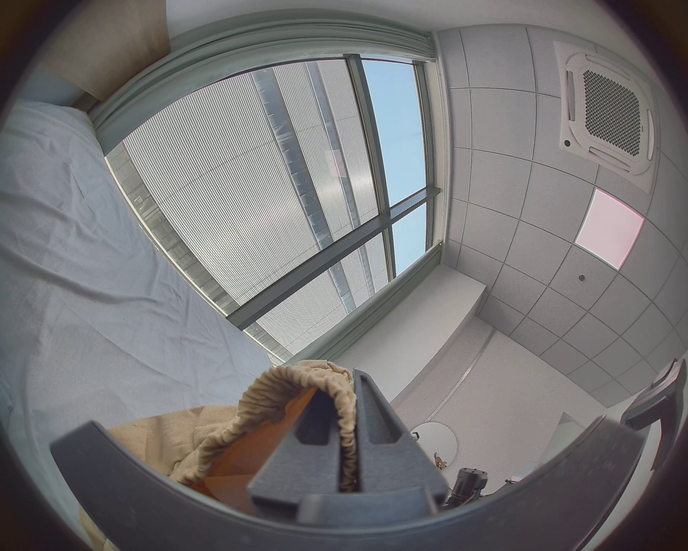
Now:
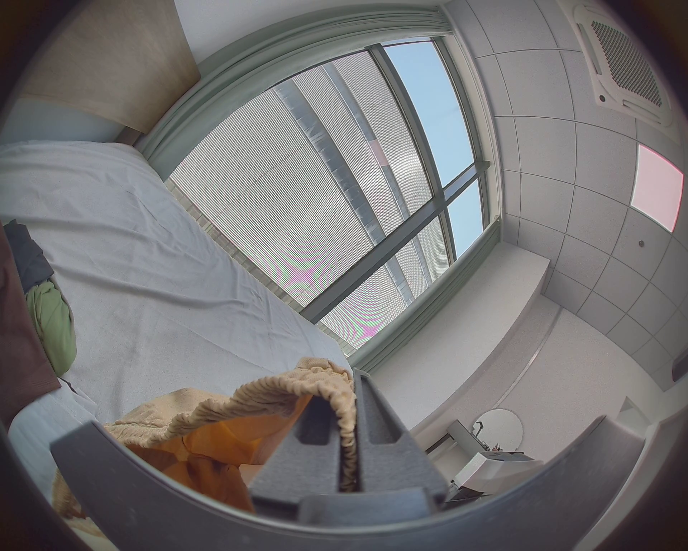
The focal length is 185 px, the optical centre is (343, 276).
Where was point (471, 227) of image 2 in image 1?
[413, 247]
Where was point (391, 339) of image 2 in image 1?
[324, 351]
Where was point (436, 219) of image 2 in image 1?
[380, 235]
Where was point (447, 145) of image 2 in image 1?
[401, 167]
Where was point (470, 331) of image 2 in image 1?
[404, 346]
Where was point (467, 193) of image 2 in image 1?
[413, 215]
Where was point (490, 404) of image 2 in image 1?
[423, 417]
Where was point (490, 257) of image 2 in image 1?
[428, 277]
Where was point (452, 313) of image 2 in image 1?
[387, 328]
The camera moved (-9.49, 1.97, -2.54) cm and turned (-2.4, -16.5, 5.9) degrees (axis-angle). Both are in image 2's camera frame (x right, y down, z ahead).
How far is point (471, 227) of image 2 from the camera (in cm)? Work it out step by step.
In image 1: (413, 247)
Lens distortion: too large to triangulate
Depth by eye ≈ 199.3 cm
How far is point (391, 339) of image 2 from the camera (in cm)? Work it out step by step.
In image 1: (324, 351)
Lens distortion: small
Corrected for the turn = (324, 351) rotated by (2.4, 16.5, -5.9) degrees = (385, 342)
Shift in x = 385 − 391 = -6 px, too small to triangulate
Depth by eye ≈ 184.4 cm
